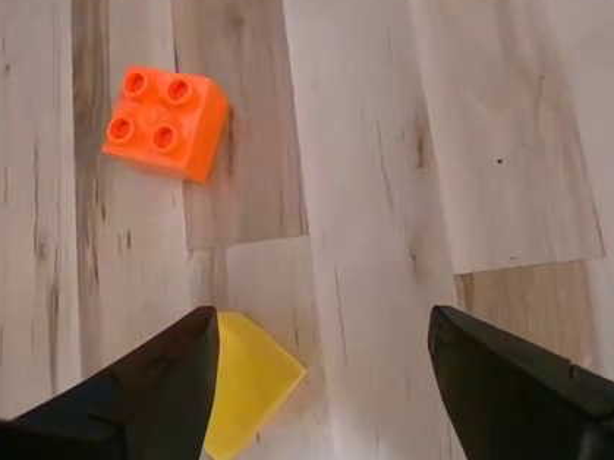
Operator: how wide would u say the orange block at (166, 120) is
(Unit: cm) Just the number.
Robot: 3.6
Operator: How far is the yellow block at (248, 397) from where the picture was taken in cm? Just the number.
Robot: 12.8
Operator: Compute the depth of the orange block at (166, 120) in camera coordinates. (Unit: cm) Just the number.
Robot: 15.8
